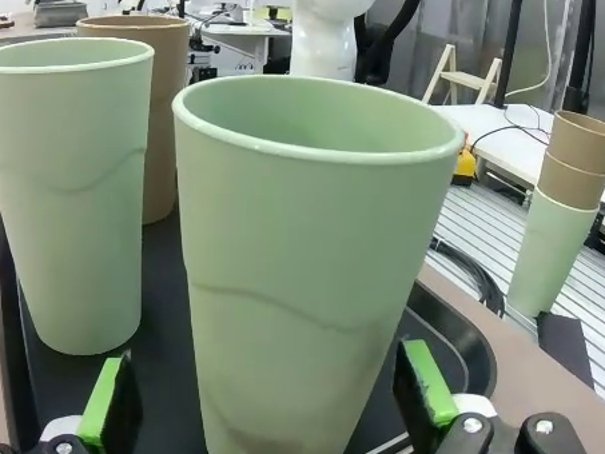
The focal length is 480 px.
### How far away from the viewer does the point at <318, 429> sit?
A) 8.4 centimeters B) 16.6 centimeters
B)

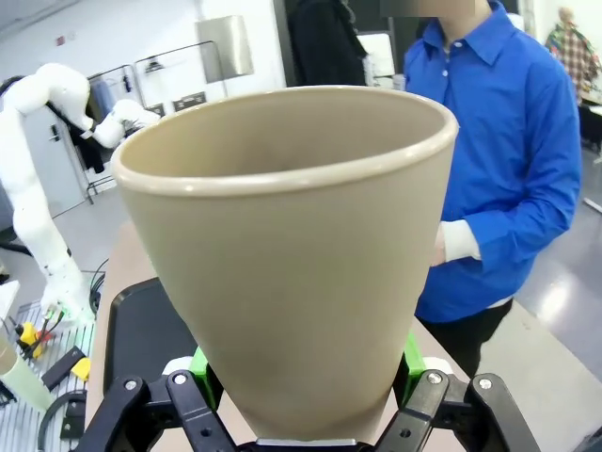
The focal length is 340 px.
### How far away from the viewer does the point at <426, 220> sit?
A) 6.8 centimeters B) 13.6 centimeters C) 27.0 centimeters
A)

